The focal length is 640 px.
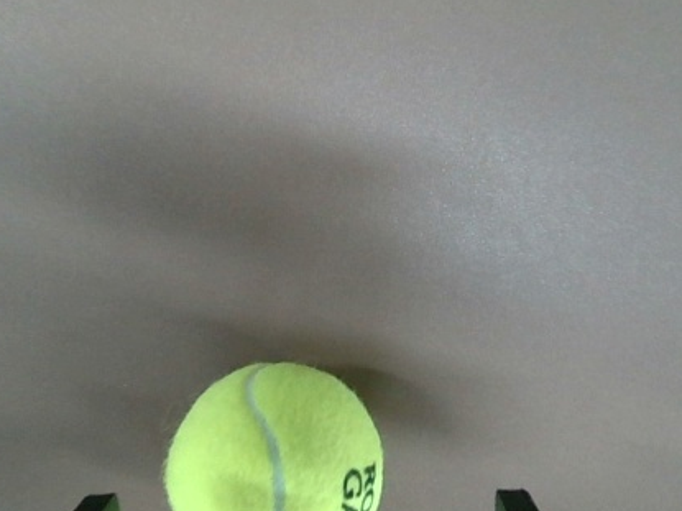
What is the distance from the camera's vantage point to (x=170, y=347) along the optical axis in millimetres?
227

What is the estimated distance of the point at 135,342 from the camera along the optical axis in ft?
0.746

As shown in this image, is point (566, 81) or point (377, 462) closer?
point (377, 462)

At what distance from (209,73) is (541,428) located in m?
0.170

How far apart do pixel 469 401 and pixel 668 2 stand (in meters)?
0.150

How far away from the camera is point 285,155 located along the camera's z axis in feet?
0.715

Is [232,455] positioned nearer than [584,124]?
Yes

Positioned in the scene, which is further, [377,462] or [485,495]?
[485,495]

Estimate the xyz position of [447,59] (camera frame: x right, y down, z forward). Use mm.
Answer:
(36, -65, 213)

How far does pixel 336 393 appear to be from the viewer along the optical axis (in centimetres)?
19.3

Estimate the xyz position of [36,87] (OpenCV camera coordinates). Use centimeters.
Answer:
(-10.3, -5.7, 21.8)

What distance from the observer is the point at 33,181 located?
8.72 inches

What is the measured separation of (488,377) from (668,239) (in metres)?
0.078

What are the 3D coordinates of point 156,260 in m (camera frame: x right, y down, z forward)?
(-0.064, 0.002, 0.223)

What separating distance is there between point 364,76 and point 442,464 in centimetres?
14.0

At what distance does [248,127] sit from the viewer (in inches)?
8.56

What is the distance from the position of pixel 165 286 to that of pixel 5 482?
0.319 ft

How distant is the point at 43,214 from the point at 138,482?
0.103 metres

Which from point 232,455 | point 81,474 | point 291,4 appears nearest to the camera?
point 232,455

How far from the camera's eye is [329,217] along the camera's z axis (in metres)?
0.220

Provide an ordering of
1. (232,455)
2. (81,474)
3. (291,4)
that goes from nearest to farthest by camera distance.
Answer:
1. (232,455)
2. (291,4)
3. (81,474)

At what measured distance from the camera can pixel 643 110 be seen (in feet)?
0.698

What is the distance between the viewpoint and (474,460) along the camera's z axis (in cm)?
22.9
